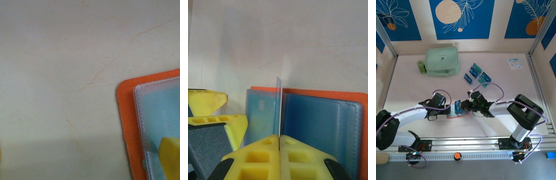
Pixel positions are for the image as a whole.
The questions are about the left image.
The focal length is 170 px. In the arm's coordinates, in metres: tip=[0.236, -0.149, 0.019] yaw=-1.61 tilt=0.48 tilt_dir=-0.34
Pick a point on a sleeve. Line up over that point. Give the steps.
Sleeve: pixel (179, 109)
Spot straight below the gripper: (76, 143)
Offset right in the image ≈ 0.063 m
Offset up in the image ≈ 0.017 m
Image right, in the arm's axes = (cos(yaw), sin(yaw)) = (cos(-1.61), sin(-1.61)) = (-0.039, -0.999)
Image up, in the arm's axes = (-sin(yaw), cos(yaw)) = (0.999, -0.039)
Move = offset right * image right + offset up * image up = 0.063 * (-0.039, -0.999) + 0.017 * (0.999, -0.039) = (0.015, -0.064) m
Goal = tip + move = (0.236, -0.149) + (0.015, -0.064) = (0.251, -0.213) m
Length of the move = sqrt(0.015^2 + (-0.064)^2) = 0.066 m
Lined up before the move (within 0.02 m)? 0.066 >= 0.02, so no
